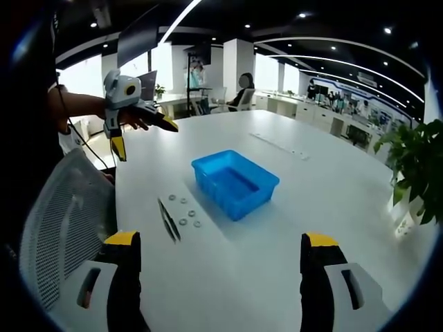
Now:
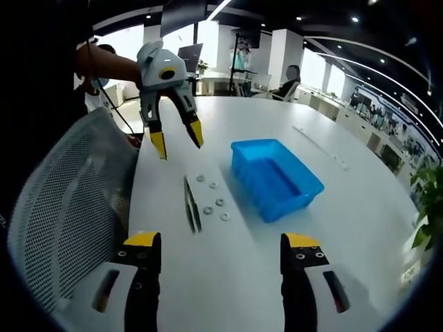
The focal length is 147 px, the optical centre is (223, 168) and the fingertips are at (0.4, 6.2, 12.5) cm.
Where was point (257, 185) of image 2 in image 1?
[219, 192]
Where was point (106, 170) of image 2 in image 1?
[91, 205]
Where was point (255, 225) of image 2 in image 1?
[224, 225]
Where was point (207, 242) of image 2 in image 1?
[186, 248]
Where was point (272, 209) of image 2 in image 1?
[235, 209]
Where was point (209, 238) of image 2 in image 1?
[187, 244]
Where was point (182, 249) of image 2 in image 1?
[167, 257]
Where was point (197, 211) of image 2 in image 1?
[174, 224]
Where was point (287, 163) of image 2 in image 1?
[244, 168]
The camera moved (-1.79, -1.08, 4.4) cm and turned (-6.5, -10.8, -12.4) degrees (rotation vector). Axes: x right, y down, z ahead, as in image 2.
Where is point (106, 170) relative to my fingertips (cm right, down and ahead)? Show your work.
Match in image 1: (91, 205)
Lens distortion: too large to triangulate
Estimated depth ~ 21.7 cm
Right of the camera ~ -22.5 cm
Down from the camera ~ 0.3 cm
From the fingertips = (right, down, depth) - fingertips = (-22.5, 0.3, 21.7) - (0.4, 6.2, 12.5) = (-22.9, -5.9, 9.2) cm
Is that point where the fingertips would close? no
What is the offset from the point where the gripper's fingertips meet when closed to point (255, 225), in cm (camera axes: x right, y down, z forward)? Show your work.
Match in image 1: (224, 225)
Lens distortion: small
With the camera's turn undone = (224, 225) rotated by (6.5, 10.8, 12.4) degrees = (241, 209)
Shift in y = 209 - 225 = -16 px
Pixels from centre = 209 - 168 = 41 px
Depth = (focal length * move down - pixels from centre * move ahead) / shift = (147 * (-1.08) - 41 * 4.4) / (-16) = (-158.76 - 180.4) / (-16) = -339.16 / (-16) = 21.2 cm
Right of the camera ~ 4.9 cm
Down from the camera ~ 8.8 cm
From the fingertips = (right, down, depth) - fingertips = (4.9, 8.8, 21.2) - (0.4, 6.2, 12.5) = (4.5, 2.6, 8.7) cm
Is that point where the fingertips would close? no
